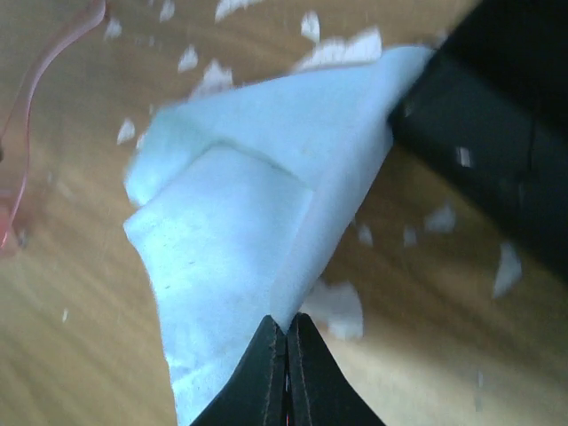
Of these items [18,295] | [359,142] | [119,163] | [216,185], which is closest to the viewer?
[359,142]

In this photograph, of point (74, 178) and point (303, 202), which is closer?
point (303, 202)

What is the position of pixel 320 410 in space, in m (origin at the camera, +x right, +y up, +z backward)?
(0.005, -0.030, -0.052)

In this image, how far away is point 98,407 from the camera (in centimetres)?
17.6

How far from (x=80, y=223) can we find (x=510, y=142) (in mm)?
190

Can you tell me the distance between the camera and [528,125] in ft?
0.260

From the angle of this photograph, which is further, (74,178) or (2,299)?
(2,299)

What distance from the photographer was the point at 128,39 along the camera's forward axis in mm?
166

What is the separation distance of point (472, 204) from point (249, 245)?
73 mm

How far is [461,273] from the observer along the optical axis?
0.365 feet

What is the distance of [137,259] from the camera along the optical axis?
165mm

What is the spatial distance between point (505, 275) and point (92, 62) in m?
0.205

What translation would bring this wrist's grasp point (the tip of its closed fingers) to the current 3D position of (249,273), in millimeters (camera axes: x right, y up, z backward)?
(-12, 13, -20)

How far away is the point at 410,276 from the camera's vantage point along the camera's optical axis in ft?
0.385

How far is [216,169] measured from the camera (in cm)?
13.0

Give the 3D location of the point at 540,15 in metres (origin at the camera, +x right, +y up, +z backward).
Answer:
(0.071, 0.055, -0.096)

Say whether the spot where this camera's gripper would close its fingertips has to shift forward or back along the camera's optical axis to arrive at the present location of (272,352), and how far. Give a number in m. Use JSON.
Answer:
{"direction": "back", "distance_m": 0.025}

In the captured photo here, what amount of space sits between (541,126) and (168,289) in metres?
0.124

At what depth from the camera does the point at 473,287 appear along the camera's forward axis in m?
0.110

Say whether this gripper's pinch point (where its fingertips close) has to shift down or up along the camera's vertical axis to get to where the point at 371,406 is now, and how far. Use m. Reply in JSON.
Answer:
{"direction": "down", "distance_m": 0.036}

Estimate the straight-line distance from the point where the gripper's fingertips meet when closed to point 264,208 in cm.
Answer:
4.2

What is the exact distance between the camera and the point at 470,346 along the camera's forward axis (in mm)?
110

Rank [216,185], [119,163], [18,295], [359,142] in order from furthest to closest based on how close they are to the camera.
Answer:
1. [18,295]
2. [119,163]
3. [216,185]
4. [359,142]

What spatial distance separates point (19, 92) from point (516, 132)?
0.804 ft

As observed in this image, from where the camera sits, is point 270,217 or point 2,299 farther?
point 2,299

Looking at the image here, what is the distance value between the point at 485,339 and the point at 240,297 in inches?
3.13

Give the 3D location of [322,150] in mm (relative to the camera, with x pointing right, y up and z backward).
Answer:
(12, 21, -113)
